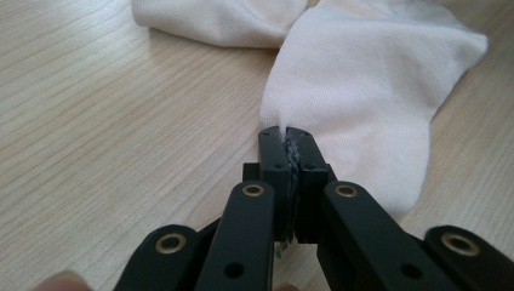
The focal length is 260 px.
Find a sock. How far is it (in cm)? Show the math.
Location: (375, 57)
Edges: (282, 49), (430, 118)
Apparent size = sqrt((430 - 282)**2 + (118 - 49)**2) = 163 px
True size ~ 7.2 cm
Depth = focal length * true size / apparent size = 260 * 7.2 / 163 = 11.5 cm
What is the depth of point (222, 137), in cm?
12.0
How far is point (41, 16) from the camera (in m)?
0.14
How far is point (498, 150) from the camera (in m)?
0.13
